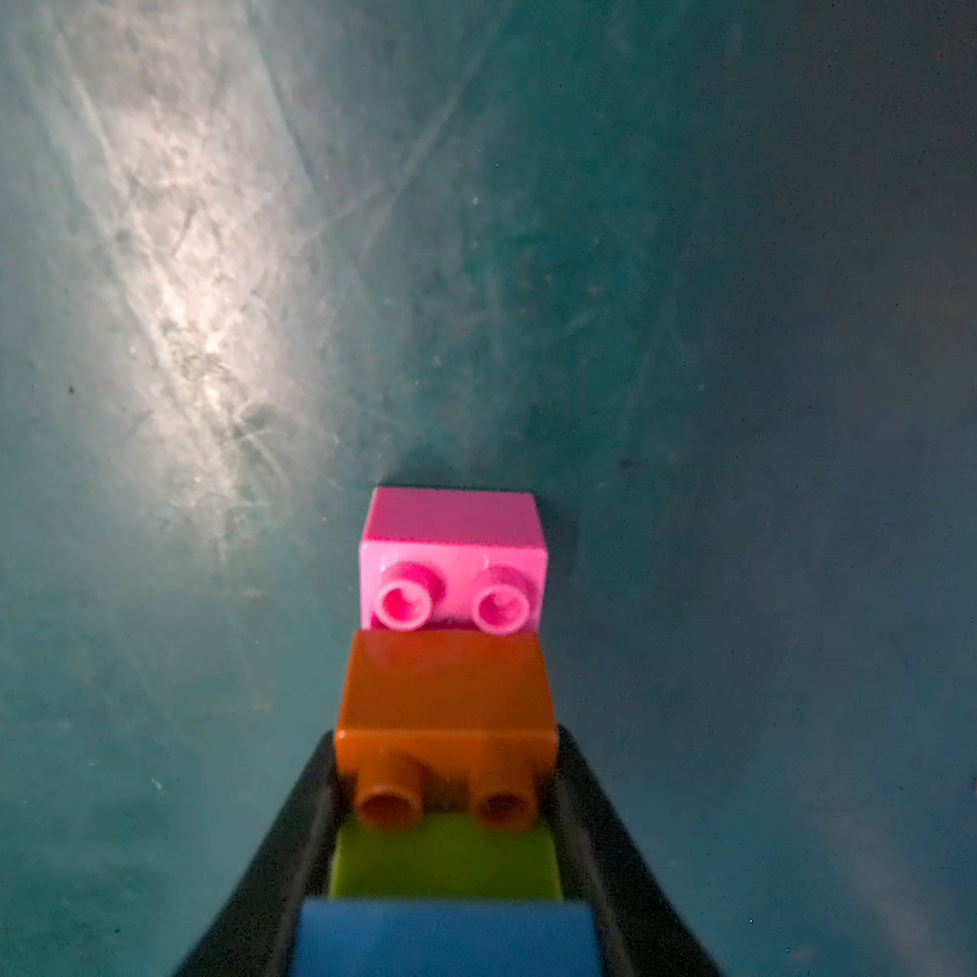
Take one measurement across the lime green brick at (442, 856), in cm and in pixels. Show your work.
Physical span ≈ 3.0 cm
Endpoints: (333, 855), (556, 858)
Span in pixels = sqrt((556 - 333)^2 + (858 - 855)^2) = 223 px
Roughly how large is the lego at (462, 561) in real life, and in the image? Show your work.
Physical span ≈ 3.1 cm
Endpoints: (360, 557), (546, 565)
Span in pixels = sqrt((546 - 360)^2 + (565 - 557)^2) = 186 px
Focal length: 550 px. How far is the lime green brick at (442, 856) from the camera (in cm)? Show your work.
Depth = focal length * physical span / span in pixels = 550 * 3.0 / 223 = 7.4 cm
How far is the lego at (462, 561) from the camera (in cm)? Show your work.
Depth = focal length * physical span / span in pixels = 550 * 3.1 / 186 = 9.2 cm
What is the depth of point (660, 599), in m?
0.117
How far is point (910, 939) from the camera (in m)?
0.164
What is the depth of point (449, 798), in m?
0.079
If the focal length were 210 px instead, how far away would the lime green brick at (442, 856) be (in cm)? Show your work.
Depth = focal length * physical span / span in pixels = 210 * 3.0 / 223 = 2.8 cm
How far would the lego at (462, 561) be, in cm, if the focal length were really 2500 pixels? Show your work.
Depth = focal length * physical span / span in pixels = 2500 * 3.1 / 186 = 41.7 cm
